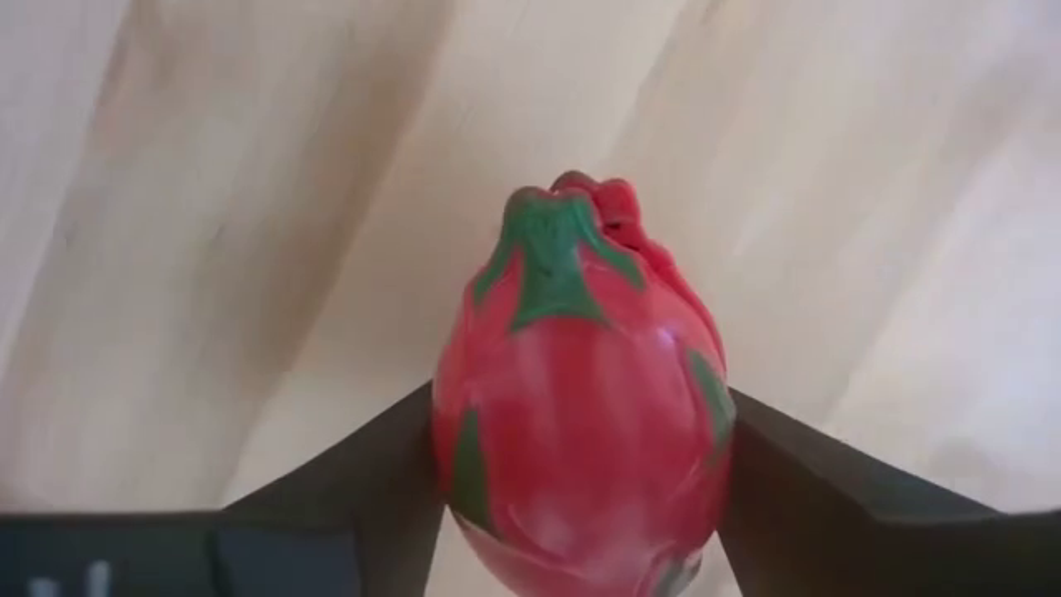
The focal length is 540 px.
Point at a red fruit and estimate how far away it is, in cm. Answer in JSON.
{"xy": [584, 407], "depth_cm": 7.1}
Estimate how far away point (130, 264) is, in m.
0.105
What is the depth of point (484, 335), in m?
0.076
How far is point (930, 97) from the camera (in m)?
0.127
